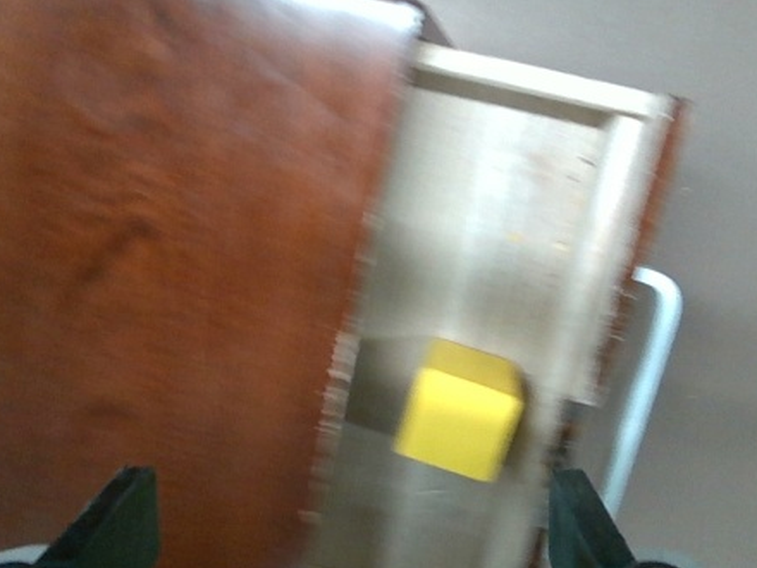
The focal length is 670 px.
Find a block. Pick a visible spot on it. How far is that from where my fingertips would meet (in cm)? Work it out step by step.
Where the fingertips would meet: pixel (353, 490), depth: about 16.4 cm
Block: pixel (465, 403), depth: about 32.4 cm
Ahead = object depth - fingertip depth = 32.4 - 16.4 = 16.0 cm
Right of the fingertips: about 4.4 cm
Down from the fingertips: about 1.8 cm
Distance = sqrt(ahead^2 + right^2 + down^2) = sqrt(16.0^2 + 4.4^2 + 1.8^2) = 16.7 cm
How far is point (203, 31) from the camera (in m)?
0.272
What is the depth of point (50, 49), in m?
0.283
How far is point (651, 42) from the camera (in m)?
0.443
